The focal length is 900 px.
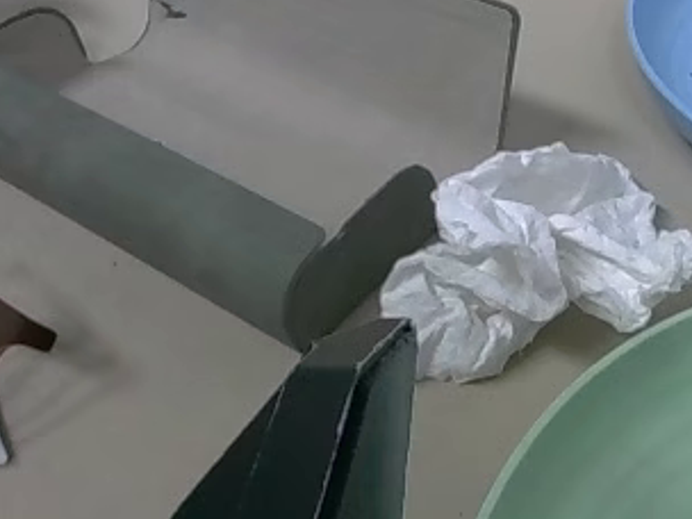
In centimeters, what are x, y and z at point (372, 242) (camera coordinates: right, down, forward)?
(0.7, -0.4, 22.5)

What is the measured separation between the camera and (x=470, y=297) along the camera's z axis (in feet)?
0.66

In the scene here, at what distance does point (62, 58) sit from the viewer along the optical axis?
0.31m

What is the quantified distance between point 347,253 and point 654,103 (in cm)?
12.2

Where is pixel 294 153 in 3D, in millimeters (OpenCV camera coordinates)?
(-15, -32, 276)

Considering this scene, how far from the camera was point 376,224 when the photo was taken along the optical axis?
224 millimetres

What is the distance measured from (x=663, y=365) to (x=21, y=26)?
222 mm

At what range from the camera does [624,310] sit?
19.9cm

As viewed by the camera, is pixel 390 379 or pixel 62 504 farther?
pixel 62 504

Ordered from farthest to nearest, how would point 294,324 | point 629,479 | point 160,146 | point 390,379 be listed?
point 160,146 → point 294,324 → point 629,479 → point 390,379

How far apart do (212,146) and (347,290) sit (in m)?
0.08

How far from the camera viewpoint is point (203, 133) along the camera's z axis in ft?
0.94

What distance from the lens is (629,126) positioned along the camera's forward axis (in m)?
0.27

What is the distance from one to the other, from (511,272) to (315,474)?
0.13 m

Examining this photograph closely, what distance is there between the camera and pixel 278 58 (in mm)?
302

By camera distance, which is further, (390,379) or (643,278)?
(643,278)

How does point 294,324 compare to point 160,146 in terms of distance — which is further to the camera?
point 160,146

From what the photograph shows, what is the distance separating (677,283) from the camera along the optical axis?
194mm

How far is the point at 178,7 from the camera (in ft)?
1.06

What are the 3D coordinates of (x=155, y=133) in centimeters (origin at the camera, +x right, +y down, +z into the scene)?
(-5.8, -3.9, 29.0)

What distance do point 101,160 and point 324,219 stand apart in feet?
0.20

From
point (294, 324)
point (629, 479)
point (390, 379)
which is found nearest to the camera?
point (390, 379)

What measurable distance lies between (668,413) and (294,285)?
8.7 cm
